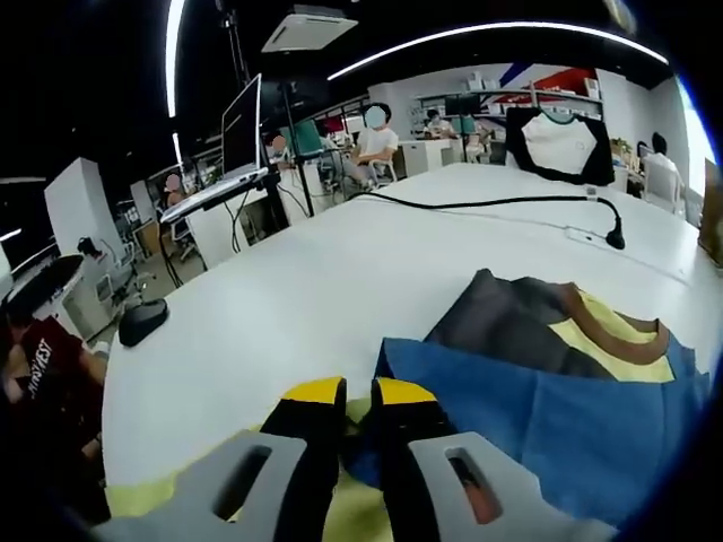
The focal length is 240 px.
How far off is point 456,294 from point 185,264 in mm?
3754

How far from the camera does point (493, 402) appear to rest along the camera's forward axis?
3.93 inches

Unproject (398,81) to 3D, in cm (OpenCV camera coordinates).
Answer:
(99.7, -480.3, 463.3)

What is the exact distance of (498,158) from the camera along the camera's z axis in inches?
147.50

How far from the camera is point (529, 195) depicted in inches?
15.68

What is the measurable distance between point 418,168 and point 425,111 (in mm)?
2988

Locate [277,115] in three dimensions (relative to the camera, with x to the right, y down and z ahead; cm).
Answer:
(-62.5, -117.6, 146.5)

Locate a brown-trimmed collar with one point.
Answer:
[619,342]

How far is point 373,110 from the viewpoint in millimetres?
1962

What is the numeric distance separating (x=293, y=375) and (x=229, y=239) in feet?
6.423

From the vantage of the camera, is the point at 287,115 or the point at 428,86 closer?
the point at 287,115

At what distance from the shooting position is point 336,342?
0.578ft

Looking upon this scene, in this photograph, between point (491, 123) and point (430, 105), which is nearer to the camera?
point (491, 123)

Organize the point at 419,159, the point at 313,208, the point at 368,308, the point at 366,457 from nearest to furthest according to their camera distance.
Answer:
the point at 366,457
the point at 368,308
the point at 313,208
the point at 419,159

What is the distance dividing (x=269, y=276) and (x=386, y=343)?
0.202m

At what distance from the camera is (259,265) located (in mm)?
323

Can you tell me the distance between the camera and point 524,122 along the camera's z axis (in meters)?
0.634

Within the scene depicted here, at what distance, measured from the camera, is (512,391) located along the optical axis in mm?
102
